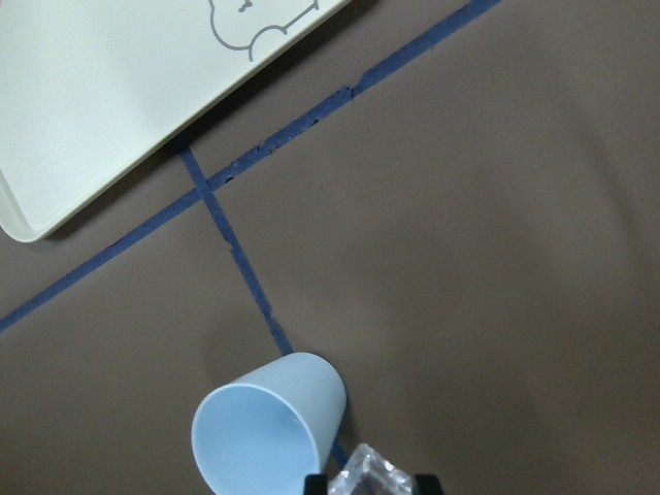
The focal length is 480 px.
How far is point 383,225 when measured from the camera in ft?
0.990

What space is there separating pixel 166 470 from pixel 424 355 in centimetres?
23.9

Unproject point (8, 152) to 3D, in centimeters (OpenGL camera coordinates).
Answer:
(-27.2, 7.9, -40.0)

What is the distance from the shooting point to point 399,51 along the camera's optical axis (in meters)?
0.285

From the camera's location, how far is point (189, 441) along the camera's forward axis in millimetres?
375

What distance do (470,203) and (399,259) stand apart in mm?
55

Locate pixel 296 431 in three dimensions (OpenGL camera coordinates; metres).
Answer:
(-0.024, -0.126, -0.324)

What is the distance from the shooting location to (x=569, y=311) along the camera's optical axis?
0.272 metres

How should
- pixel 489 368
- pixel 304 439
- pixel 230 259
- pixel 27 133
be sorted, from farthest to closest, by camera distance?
pixel 27 133, pixel 230 259, pixel 304 439, pixel 489 368

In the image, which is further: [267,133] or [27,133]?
[27,133]

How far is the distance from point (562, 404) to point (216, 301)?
0.237 meters

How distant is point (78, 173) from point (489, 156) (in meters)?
0.308

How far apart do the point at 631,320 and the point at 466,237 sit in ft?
0.325

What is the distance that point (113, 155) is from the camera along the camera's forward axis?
362mm

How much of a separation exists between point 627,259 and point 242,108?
251 mm

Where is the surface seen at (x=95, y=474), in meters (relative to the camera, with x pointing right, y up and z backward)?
(-0.206, -0.200, -0.415)

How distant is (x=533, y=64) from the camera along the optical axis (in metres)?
0.262

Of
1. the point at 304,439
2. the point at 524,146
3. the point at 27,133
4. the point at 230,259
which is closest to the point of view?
the point at 524,146

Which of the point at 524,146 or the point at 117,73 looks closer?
the point at 524,146

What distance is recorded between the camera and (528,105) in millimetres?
266

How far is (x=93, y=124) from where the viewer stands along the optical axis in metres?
0.365

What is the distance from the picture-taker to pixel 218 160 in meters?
0.335

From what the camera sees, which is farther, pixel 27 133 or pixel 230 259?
pixel 27 133
